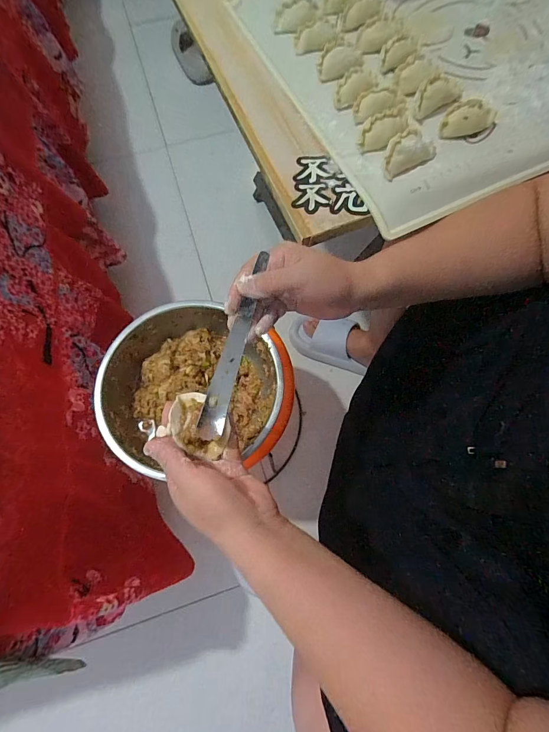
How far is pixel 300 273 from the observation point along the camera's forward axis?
11.73 inches

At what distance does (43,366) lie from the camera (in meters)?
0.478

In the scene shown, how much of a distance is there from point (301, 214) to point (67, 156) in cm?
71.5

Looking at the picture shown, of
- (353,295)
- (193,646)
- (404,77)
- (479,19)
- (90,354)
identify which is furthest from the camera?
(193,646)

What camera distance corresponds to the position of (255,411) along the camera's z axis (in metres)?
0.490

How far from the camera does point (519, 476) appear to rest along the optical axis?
37.2 centimetres

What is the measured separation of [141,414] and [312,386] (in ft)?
1.459

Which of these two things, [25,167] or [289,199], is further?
[25,167]

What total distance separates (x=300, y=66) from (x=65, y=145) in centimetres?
62.5

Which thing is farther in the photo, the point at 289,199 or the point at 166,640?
the point at 166,640

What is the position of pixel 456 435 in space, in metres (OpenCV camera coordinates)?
(0.231, 0.088, 0.443)

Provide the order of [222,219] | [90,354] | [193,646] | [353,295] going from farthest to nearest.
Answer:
1. [222,219]
2. [193,646]
3. [90,354]
4. [353,295]

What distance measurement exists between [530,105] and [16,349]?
0.651 metres

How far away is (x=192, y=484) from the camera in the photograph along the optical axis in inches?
10.53

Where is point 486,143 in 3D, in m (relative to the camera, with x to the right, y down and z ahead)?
(0.215, -0.226, 0.355)

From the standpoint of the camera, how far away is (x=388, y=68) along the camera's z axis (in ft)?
1.264

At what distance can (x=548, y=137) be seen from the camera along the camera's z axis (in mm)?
358

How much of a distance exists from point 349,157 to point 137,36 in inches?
57.21

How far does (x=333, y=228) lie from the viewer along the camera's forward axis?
0.331m

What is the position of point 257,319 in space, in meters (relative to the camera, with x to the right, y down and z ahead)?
(-0.016, -0.043, 0.324)

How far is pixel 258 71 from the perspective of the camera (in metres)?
0.391

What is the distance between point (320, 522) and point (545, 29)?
723 millimetres
